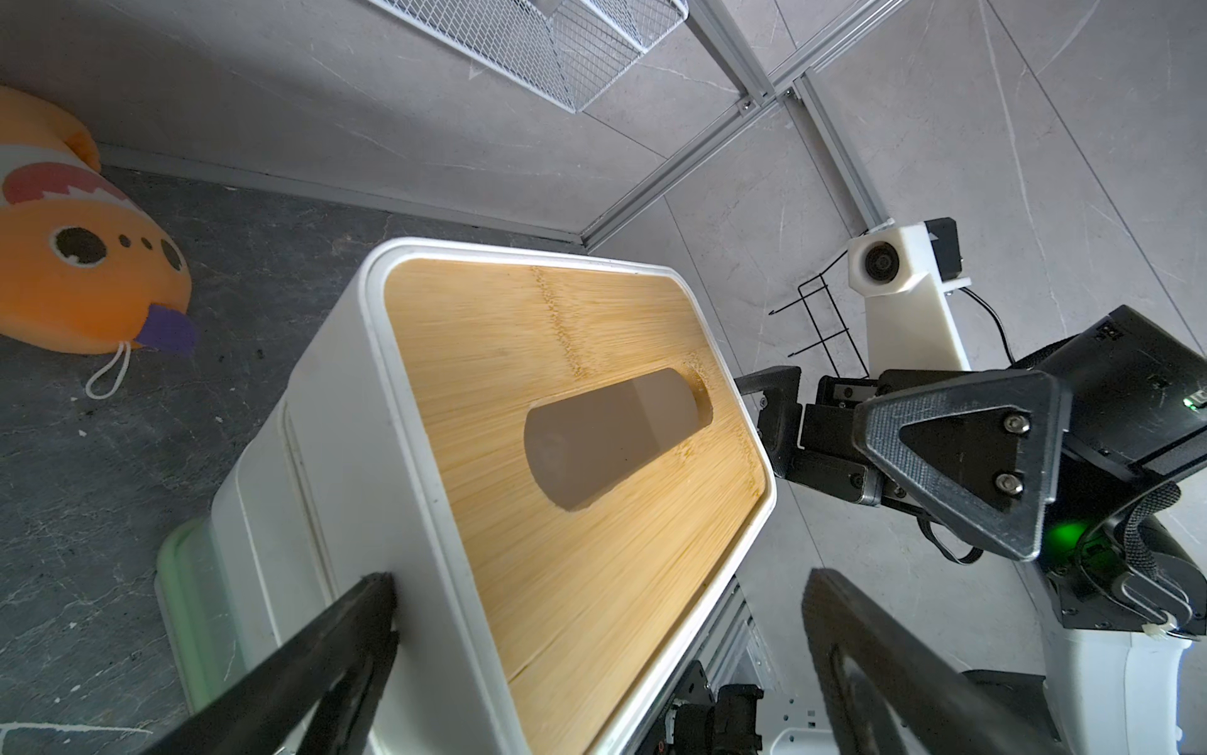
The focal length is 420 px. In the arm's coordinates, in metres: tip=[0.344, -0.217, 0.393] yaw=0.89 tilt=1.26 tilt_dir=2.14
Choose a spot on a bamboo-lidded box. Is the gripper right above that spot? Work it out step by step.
Bamboo-lidded box: at (525, 452)
Spot straight below the gripper: (567, 608)
Gap right in the picture ≈ -0.017 m
Gap up in the picture ≈ 0.032 m
Picture right, in the arm's axes = (cos(yaw), sin(yaw)) = (cos(0.89), sin(0.89)) = (0.629, 0.777)
Picture up, in the arm's axes = (-sin(yaw), cos(yaw)) = (-0.777, 0.629)
Move = gap right × picture right + gap up × picture up = -0.017 × (0.629, 0.777) + 0.032 × (-0.777, 0.629) = (-0.036, 0.007) m
Target = tip + move = (0.344, -0.217) + (-0.036, 0.007) = (0.308, -0.210) m
Distance to move = √((-0.036)² + 0.007²) = 0.037 m
Lined up (within 0.02 m)? 0.037 ≥ 0.02, so no
